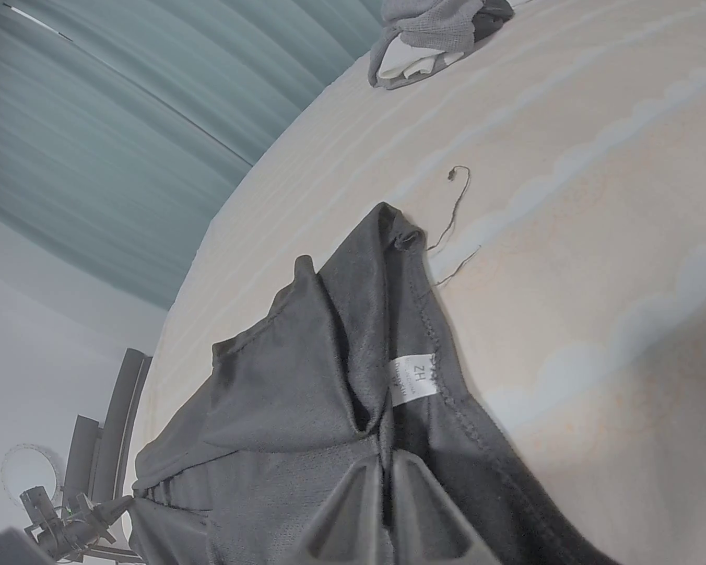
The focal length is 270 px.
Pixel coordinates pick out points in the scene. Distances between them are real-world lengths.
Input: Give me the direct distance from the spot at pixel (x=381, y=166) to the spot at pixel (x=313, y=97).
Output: distance from the spot at pixel (x=381, y=166) to the spot at pixel (x=313, y=97) is roughly 1.303 meters
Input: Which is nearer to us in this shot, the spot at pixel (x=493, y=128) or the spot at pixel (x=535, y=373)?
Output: Between the spot at pixel (x=535, y=373) and the spot at pixel (x=493, y=128), the nearer to the camera turns out to be the spot at pixel (x=535, y=373).
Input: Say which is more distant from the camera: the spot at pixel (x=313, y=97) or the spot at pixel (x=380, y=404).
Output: Of the spot at pixel (x=313, y=97) and the spot at pixel (x=380, y=404), the one sitting further away is the spot at pixel (x=313, y=97).
